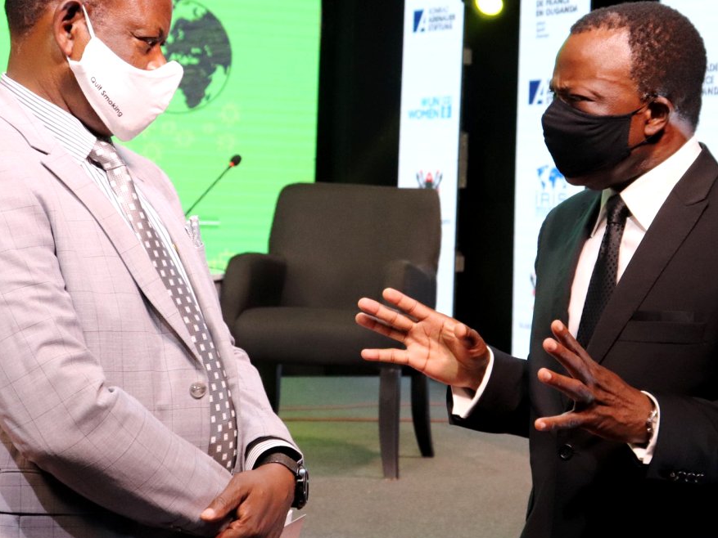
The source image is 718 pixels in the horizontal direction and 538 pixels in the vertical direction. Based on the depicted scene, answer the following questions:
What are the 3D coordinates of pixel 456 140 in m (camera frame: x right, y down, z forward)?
(0.62, -0.82, 6.89)

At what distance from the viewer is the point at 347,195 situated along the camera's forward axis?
5168 millimetres

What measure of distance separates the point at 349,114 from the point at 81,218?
6150 mm

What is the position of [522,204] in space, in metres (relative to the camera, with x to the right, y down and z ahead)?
(0.98, -0.38, 6.47)

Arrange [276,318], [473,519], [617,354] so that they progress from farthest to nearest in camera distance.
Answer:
1. [276,318]
2. [473,519]
3. [617,354]

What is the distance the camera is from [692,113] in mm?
1662

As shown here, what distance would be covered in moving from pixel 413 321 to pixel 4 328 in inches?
23.9

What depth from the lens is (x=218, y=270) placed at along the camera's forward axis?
24.5 feet

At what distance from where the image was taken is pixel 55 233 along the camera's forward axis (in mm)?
1344

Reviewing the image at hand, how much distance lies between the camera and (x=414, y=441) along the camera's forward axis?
5124 mm

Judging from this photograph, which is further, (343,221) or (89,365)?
(343,221)

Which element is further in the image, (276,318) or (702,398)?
(276,318)

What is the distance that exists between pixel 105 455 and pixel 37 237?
273mm

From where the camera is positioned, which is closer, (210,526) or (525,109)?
(210,526)

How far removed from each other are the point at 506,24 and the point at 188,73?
2181 mm

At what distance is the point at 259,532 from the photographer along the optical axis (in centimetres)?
142

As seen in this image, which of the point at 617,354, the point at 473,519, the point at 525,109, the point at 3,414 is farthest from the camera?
the point at 525,109

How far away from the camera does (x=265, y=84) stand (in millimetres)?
7500

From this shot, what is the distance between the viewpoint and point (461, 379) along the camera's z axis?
5.39 feet

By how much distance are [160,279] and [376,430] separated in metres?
4.04

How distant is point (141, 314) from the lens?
1.38m

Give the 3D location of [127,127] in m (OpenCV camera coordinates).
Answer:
(-0.33, -0.20, 1.54)

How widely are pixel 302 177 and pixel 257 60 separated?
857 millimetres
